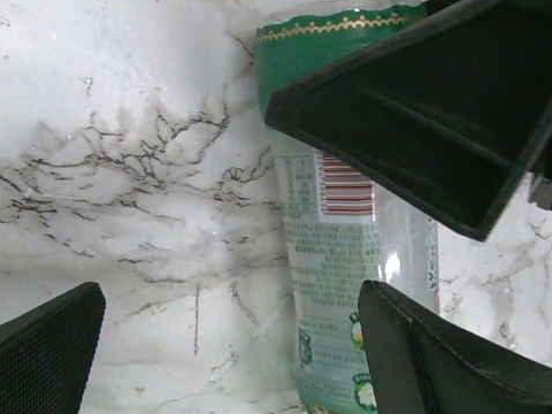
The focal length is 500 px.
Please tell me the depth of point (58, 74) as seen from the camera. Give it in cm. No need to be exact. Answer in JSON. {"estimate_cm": 17}
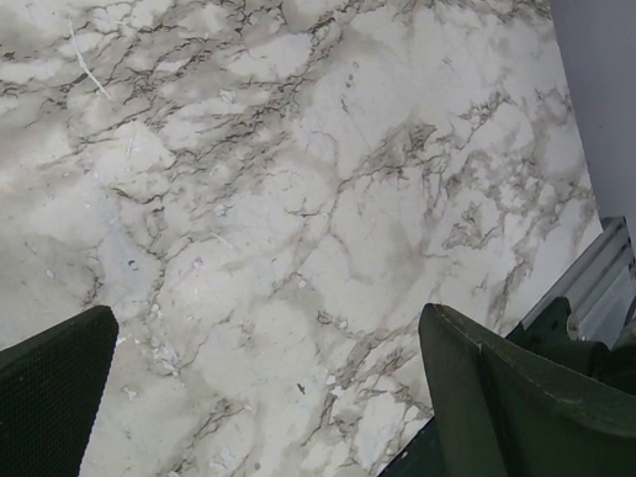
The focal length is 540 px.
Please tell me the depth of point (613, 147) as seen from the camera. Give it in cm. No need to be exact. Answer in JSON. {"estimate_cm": 69}
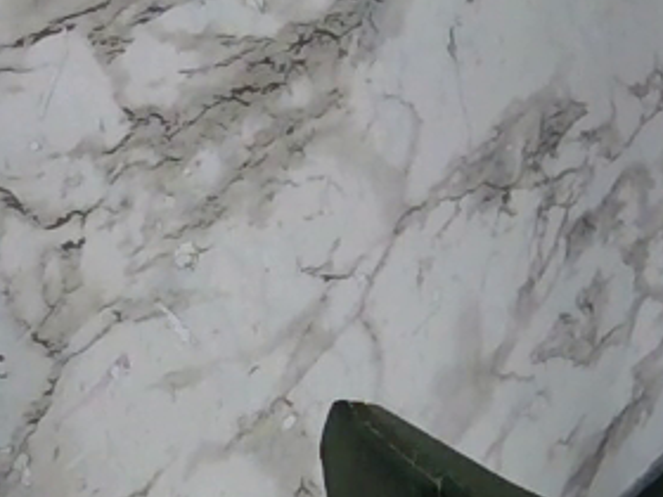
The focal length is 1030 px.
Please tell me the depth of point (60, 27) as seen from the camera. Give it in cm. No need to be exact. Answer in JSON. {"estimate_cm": 21}
